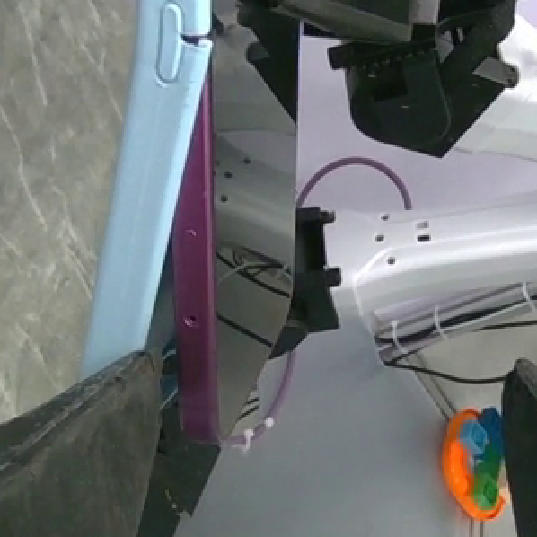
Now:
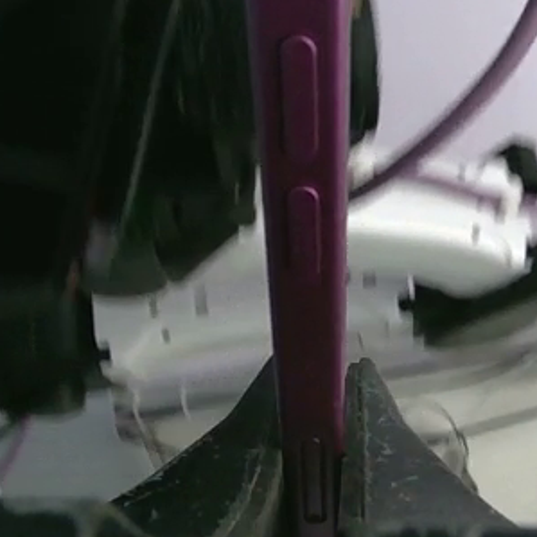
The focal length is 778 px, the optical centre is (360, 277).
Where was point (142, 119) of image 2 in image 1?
moved
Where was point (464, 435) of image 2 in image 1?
out of view
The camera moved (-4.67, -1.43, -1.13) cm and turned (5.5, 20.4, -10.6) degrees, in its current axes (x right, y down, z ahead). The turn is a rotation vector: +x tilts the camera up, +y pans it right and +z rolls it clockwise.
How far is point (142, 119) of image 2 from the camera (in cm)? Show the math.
Same point in image 1: it moved, so can't triangulate
Estimated depth: about 16.5 cm
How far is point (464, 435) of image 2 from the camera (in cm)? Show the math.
Same point in image 1: out of view, so can't triangulate
Estimated depth: about 90.6 cm
